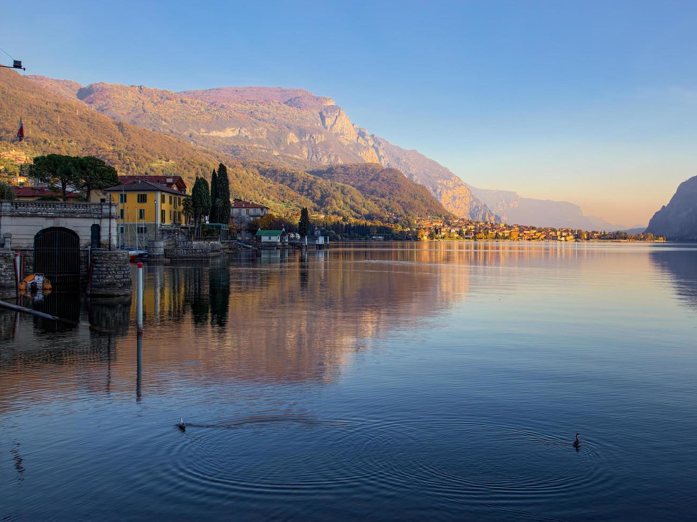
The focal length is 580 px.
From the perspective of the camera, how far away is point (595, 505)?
32.9ft

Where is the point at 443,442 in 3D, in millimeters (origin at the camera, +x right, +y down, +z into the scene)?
(2090, 3997, 12804)

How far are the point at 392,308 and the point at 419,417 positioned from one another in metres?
22.6

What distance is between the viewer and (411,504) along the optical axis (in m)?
10.0

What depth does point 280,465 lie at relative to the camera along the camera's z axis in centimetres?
1145

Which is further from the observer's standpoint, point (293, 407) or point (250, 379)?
point (250, 379)

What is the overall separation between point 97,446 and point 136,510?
10.4 feet

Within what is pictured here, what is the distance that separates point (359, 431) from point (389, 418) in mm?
1230

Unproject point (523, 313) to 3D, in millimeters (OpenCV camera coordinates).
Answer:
(10647, 3204, 35327)

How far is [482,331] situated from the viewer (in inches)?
1122

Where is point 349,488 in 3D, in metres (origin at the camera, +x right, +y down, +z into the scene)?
(0.01, 4.13, 10.59)

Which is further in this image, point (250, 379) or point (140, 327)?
point (140, 327)

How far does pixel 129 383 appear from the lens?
57.2ft

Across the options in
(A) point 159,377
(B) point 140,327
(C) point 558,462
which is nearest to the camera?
(C) point 558,462

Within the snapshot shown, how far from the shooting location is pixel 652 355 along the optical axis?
75.9 ft

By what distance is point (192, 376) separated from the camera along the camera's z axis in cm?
1841

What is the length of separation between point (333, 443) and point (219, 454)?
2.39 meters

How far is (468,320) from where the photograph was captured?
3222 centimetres

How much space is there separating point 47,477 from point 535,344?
64.0 feet

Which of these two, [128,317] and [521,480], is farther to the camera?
[128,317]

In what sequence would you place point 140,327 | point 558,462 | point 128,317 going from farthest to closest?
point 128,317 > point 140,327 > point 558,462

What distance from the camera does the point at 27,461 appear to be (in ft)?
38.5

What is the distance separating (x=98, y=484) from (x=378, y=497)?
5133mm
